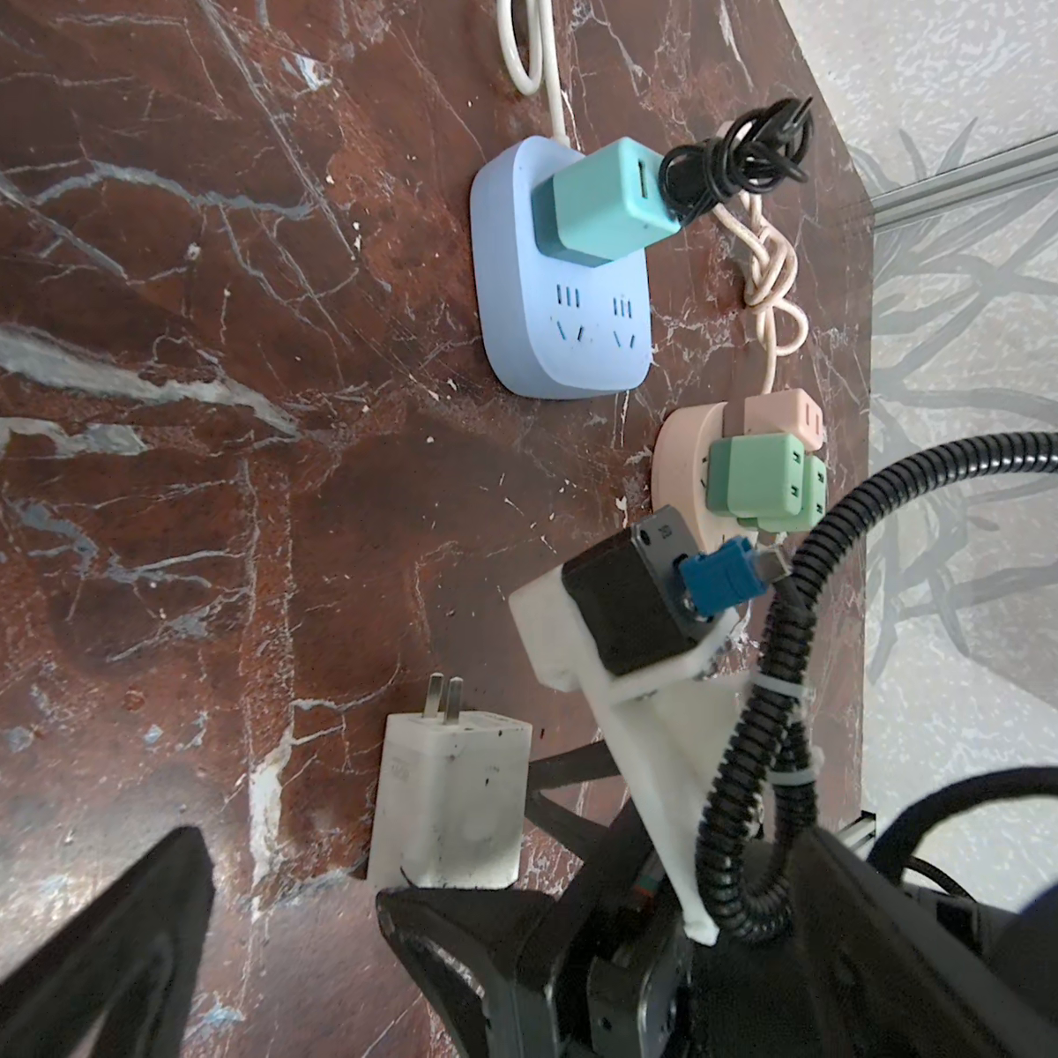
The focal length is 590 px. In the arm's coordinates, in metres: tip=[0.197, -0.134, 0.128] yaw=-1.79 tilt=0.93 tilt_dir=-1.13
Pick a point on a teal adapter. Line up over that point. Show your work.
Teal adapter: pixel (603, 204)
Going straight down, the gripper lands at: (204, 723)
Gap right in the image ≈ 0.108 m
Gap up in the image ≈ 0.165 m
Image right, in the arm's axes = (cos(yaw), sin(yaw)) = (cos(-1.79), sin(-1.79)) = (-0.217, -0.976)
Image up, in the arm's axes = (-sin(yaw), cos(yaw)) = (0.976, -0.217)
Move = gap right × image right + gap up × image up = 0.108 × (-0.217, -0.976) + 0.165 × (0.976, -0.217) = (0.138, -0.141) m
Goal = tip + move = (0.197, -0.134) + (0.138, -0.141) = (0.335, -0.275) m
Length of the move = √(0.138² + (-0.141)²) = 0.197 m
Lined up to begin with (within 0.02 m)? 0.197 ≥ 0.02, so no
